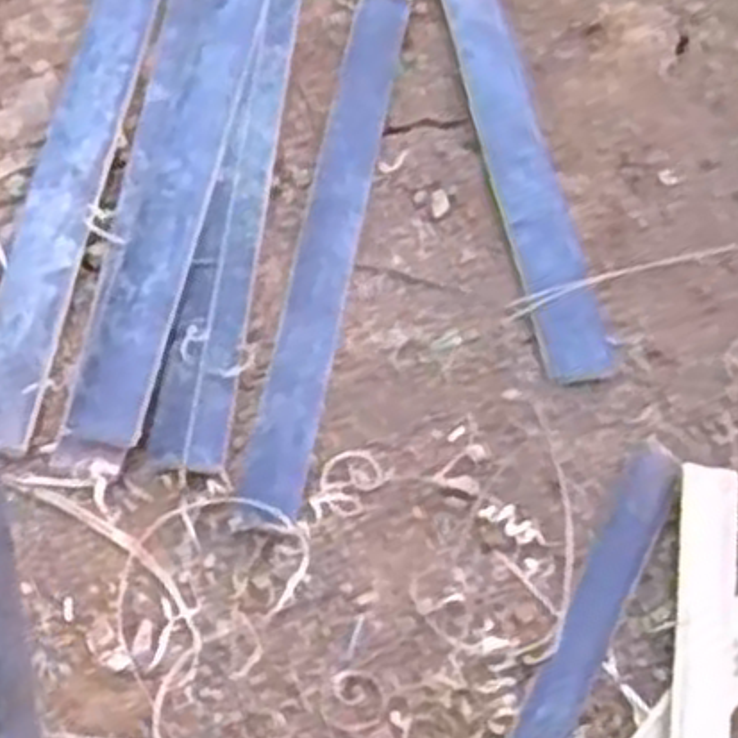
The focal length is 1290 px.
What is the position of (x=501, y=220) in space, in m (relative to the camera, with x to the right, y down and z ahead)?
(0.068, -0.076, 0.665)

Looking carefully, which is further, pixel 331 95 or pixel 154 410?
pixel 331 95

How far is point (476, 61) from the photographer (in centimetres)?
71.1

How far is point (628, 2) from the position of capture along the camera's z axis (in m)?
0.754

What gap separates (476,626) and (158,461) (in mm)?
158

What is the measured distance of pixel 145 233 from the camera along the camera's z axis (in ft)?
2.061

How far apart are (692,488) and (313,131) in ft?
0.888

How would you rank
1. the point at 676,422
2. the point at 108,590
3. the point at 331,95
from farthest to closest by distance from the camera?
the point at 331,95
the point at 676,422
the point at 108,590

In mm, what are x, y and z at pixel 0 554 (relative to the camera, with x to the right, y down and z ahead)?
(-72, 36, 250)

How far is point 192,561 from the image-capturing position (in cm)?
57.1

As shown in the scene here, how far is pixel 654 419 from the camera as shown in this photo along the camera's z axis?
0.621m

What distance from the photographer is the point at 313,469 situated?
1.930 ft

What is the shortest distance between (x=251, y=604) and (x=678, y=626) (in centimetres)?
18.4

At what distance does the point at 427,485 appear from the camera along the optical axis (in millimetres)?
591

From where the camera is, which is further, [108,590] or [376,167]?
[376,167]

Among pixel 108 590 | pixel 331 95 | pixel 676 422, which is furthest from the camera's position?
pixel 331 95

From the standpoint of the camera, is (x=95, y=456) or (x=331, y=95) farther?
(x=331, y=95)

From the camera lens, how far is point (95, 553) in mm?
569

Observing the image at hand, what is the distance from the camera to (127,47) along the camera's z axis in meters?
0.690

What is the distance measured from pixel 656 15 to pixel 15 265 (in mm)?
394

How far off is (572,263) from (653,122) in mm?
119

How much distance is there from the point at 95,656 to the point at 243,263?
201 millimetres

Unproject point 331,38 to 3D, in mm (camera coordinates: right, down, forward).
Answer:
(-21, -185, 718)
